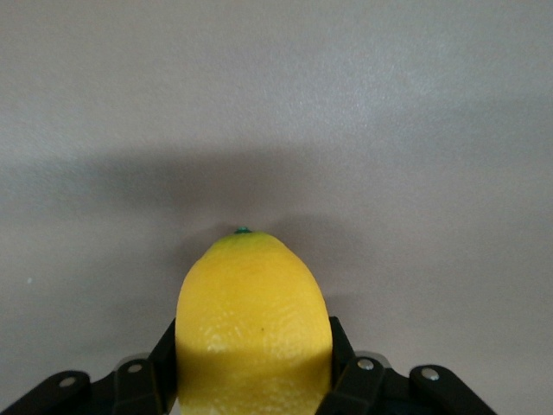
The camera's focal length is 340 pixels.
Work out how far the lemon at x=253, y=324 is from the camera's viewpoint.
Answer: 4.7 inches
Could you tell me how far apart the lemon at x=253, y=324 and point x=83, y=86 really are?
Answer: 5.4 inches
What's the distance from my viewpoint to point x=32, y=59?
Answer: 6.2 inches
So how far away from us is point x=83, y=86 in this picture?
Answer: 6.3 inches
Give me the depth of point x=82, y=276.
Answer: 7.1 inches
